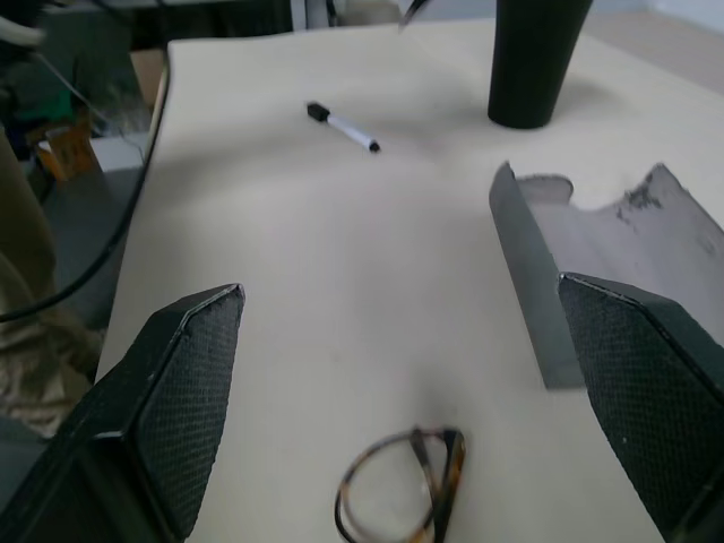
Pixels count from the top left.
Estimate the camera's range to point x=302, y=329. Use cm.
About 24.4 cm.
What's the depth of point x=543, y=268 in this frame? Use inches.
Depth: 9.2 in.
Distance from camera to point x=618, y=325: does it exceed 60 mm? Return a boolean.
True
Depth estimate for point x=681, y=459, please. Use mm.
63 mm from the camera.
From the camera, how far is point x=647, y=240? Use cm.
Looks like 29.1 cm.
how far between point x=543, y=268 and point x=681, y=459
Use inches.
It comes to 7.1 in.
